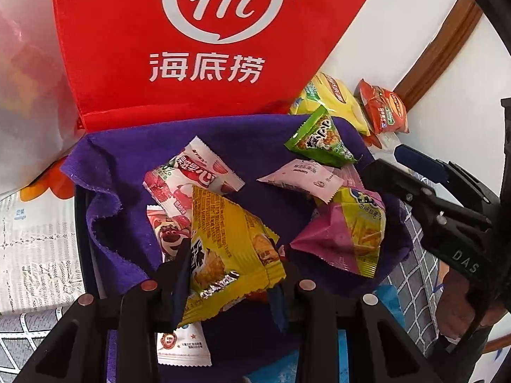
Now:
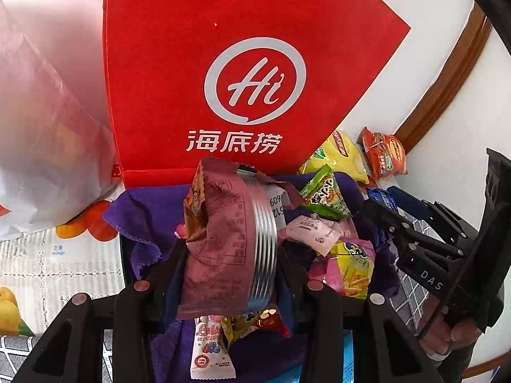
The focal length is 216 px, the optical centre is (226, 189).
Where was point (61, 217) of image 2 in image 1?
[23, 177]
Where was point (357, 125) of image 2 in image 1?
[353, 76]
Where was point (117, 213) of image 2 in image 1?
[74, 160]
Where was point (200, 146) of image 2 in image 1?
[165, 74]
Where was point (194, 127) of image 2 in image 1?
[155, 50]
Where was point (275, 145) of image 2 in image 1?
[257, 71]
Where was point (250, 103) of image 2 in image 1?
[219, 16]
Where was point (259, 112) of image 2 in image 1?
[232, 28]
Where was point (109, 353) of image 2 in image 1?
hidden
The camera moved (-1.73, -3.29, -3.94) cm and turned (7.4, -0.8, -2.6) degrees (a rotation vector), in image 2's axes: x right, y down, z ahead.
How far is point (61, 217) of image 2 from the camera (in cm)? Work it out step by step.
Same point in image 1: (23, 177)
Lens distortion: too large to triangulate
Depth by eye ~ 17.8 cm
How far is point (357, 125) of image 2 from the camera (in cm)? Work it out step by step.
Same point in image 1: (353, 76)
Lens distortion: too large to triangulate
Depth by eye ~ 41.2 cm
